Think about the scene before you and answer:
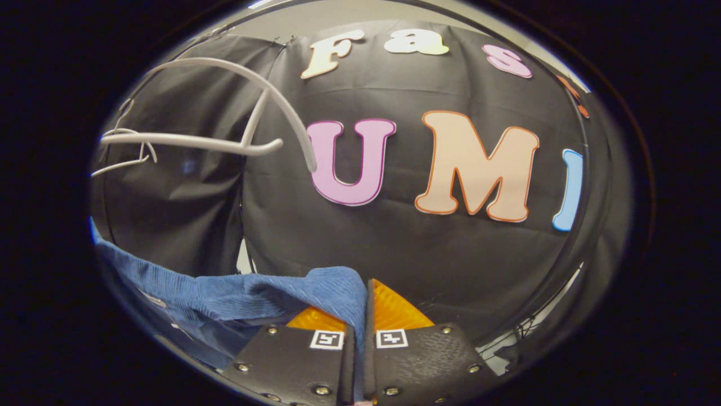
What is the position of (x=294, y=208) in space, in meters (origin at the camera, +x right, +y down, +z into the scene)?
(-0.241, 0.003, 0.618)

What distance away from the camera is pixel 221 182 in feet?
1.880

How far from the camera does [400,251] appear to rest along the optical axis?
50.7 centimetres

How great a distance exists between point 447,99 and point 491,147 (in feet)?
0.619

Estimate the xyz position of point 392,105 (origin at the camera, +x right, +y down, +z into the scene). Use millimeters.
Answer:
(87, -326, 424)

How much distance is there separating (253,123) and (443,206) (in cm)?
46.0

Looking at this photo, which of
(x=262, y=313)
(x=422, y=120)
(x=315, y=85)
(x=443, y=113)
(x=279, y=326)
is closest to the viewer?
(x=279, y=326)

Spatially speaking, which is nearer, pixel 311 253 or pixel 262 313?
pixel 262 313

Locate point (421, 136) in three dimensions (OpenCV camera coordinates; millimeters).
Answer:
(157, -209, 415)

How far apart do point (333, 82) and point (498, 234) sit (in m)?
0.769

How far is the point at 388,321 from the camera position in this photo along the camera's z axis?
7.8 centimetres

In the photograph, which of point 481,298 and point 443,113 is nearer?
point 443,113

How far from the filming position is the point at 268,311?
0.390 ft

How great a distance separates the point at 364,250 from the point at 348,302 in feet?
1.509

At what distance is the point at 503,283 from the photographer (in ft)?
1.279

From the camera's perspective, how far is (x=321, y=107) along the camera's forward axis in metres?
0.508

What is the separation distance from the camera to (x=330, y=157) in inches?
20.96

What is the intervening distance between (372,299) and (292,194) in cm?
58.3

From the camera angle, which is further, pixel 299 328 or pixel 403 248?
pixel 403 248

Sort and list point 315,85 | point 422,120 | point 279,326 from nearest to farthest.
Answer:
point 279,326
point 422,120
point 315,85

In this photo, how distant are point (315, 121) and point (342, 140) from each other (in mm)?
139

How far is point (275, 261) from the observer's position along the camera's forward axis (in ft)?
2.259

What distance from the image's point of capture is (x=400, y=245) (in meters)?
0.505
